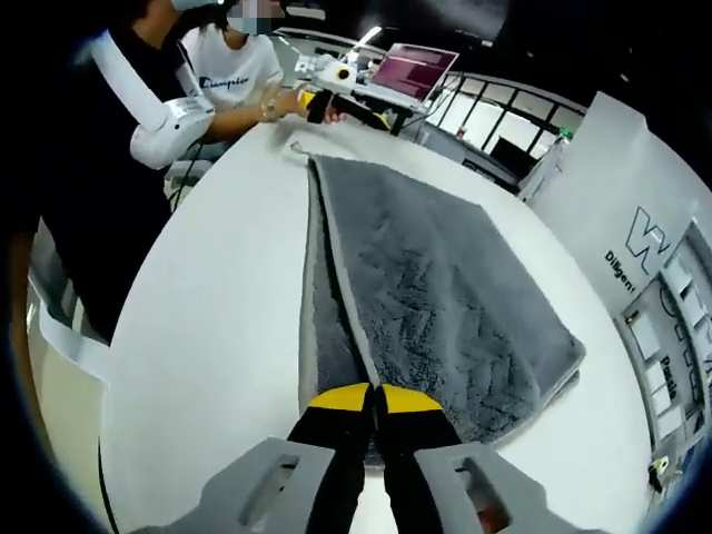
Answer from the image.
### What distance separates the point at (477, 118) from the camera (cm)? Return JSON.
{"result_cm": 354.8}

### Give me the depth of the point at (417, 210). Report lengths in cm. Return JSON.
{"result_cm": 27.7}

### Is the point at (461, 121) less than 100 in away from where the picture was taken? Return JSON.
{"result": false}

